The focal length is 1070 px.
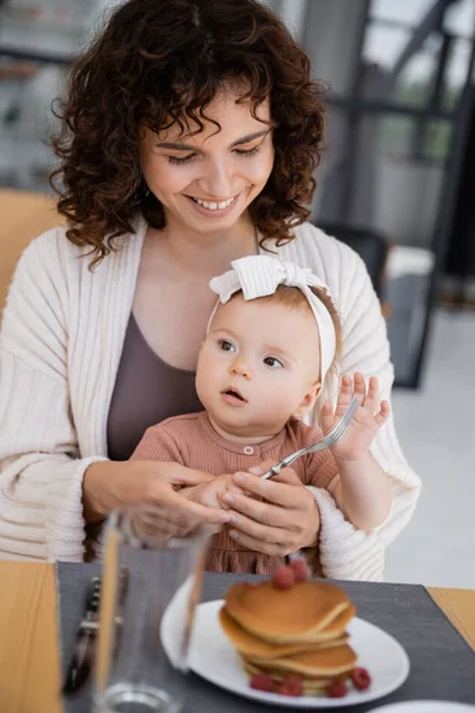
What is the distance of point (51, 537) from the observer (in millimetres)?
1548

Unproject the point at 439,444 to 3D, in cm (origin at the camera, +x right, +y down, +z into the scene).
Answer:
(89, 38, 470)

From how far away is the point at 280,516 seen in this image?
139 cm

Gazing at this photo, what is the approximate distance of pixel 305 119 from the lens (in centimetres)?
174

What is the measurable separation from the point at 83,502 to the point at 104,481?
83mm

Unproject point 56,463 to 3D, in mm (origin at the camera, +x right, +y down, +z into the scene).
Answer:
(-277, 164, 1635)

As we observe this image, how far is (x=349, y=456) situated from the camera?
4.50 ft

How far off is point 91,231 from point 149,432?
357 mm

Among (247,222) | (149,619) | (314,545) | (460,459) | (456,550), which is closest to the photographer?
(149,619)

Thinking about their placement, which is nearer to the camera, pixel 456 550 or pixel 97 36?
pixel 97 36

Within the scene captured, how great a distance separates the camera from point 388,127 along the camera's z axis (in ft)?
17.8

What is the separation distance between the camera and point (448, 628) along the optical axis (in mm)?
1100

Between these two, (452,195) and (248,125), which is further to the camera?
(452,195)

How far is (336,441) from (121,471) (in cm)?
31

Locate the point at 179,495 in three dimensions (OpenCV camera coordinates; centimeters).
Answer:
(-7, 18, 137)

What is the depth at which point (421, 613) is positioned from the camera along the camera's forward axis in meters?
1.13

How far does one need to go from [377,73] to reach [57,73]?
1583 millimetres

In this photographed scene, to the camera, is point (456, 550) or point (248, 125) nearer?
point (248, 125)

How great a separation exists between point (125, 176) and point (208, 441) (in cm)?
45

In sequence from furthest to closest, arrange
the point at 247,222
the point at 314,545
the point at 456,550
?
the point at 456,550 → the point at 247,222 → the point at 314,545

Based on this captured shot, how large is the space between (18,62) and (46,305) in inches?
135

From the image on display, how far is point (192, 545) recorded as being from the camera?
0.80 metres

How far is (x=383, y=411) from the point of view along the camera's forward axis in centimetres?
135
